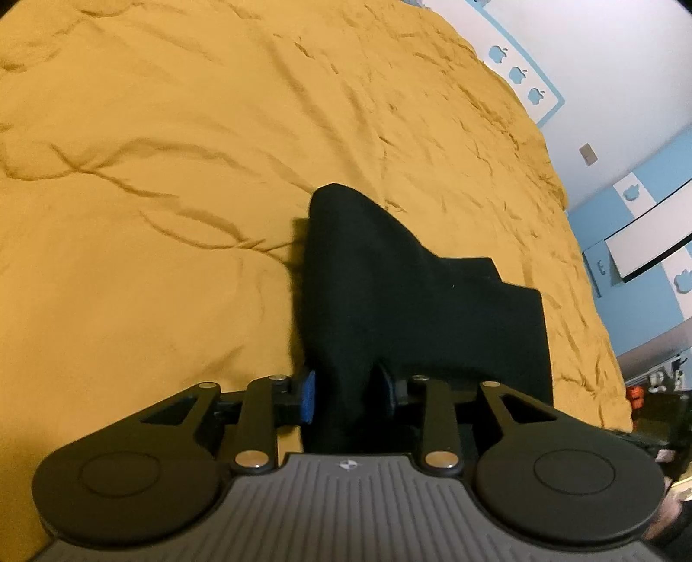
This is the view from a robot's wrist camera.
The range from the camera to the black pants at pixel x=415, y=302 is one hundred seventy-six millimetres.
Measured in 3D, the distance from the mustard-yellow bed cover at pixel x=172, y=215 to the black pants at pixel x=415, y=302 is one hundred thirty-five millimetres.
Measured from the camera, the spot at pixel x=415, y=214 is two hundred eighty-nine millimetres away.
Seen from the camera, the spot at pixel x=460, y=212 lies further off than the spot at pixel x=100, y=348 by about two hundred sixty-three millimetres.
